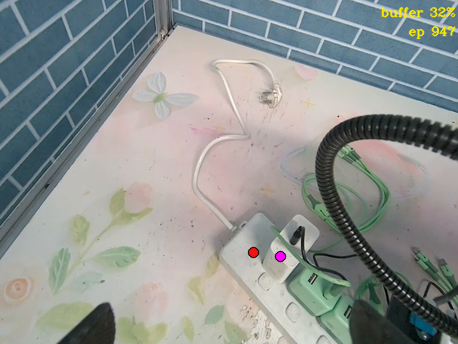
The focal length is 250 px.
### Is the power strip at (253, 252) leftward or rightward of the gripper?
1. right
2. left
1

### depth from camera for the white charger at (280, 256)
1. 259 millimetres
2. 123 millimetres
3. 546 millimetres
1

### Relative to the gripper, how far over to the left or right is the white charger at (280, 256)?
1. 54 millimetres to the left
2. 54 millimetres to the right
2

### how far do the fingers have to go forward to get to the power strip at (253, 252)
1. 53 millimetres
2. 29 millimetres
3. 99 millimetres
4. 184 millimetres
4

